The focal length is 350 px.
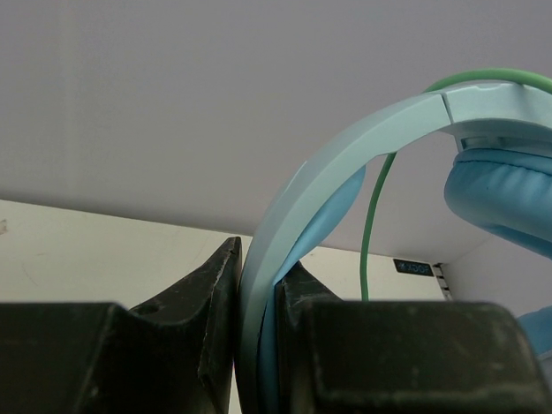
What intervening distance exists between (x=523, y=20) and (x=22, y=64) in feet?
1.77

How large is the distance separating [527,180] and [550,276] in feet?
2.26

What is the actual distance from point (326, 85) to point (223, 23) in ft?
0.46

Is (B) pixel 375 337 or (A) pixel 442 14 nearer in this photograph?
(B) pixel 375 337

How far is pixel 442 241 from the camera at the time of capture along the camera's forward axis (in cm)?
74.4

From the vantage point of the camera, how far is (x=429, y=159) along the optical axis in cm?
53.7

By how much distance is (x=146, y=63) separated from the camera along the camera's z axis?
0.37 meters

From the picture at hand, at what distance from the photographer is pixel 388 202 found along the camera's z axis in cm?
61.4

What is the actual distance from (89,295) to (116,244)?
0.284 feet

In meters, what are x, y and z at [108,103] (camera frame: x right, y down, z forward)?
(-0.199, -0.123, 0.407)

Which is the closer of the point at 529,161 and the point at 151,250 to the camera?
the point at 529,161

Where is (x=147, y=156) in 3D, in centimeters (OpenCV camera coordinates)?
(-18.0, -7.0, 48.0)

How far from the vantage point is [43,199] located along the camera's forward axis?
0.53m

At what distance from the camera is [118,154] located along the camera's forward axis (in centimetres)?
47.1

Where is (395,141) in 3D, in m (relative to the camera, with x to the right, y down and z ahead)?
(0.034, -0.019, 0.100)

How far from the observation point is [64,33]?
338 mm

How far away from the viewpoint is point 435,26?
0.37 meters

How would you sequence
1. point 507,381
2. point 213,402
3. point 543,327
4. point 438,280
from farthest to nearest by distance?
point 438,280 > point 543,327 > point 213,402 > point 507,381

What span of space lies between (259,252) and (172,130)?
387mm

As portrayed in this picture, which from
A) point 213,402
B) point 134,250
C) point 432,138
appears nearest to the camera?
point 213,402

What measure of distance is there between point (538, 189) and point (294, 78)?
333 millimetres

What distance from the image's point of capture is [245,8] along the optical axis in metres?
0.34

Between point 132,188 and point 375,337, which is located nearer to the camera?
point 375,337
